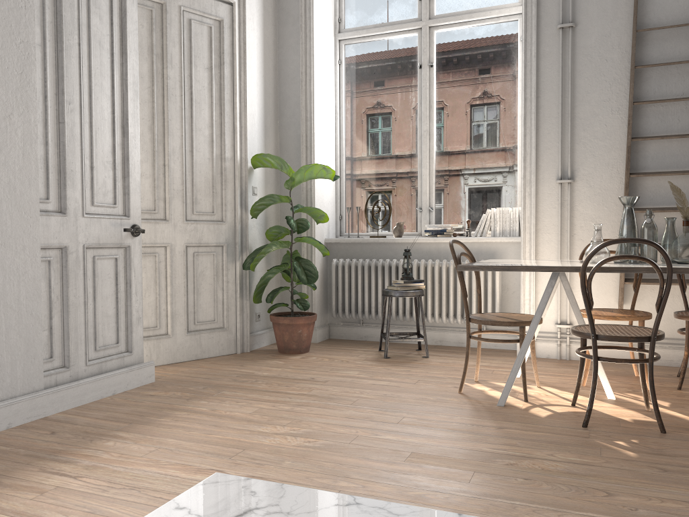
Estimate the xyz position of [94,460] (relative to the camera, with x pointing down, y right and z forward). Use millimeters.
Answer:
(821, -1046, 2496)

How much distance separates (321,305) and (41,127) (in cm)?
293

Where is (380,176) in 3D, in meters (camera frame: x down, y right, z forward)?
(-0.83, 0.34, 5.64)

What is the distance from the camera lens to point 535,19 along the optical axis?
14.9 ft

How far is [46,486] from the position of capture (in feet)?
7.32

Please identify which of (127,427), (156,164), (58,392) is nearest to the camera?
(127,427)

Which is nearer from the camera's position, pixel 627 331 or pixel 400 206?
pixel 627 331

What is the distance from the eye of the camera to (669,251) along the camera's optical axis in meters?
3.35

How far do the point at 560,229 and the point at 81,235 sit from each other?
11.0 ft

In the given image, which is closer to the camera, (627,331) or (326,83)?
(627,331)

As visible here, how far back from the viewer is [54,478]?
230cm

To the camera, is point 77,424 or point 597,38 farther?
point 597,38

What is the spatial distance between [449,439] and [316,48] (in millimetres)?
3847

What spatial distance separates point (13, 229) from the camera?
9.75 ft

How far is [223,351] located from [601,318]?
2809 mm

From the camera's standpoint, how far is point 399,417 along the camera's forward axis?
307cm

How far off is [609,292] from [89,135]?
3719 mm

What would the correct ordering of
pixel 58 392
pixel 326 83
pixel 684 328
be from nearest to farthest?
pixel 58 392, pixel 684 328, pixel 326 83

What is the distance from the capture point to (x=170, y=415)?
124 inches

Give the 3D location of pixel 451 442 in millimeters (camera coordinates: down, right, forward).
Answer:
(807, 484, 2692)

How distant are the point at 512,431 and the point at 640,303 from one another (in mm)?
2115

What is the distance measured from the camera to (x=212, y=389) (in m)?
3.69

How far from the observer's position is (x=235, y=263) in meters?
4.85
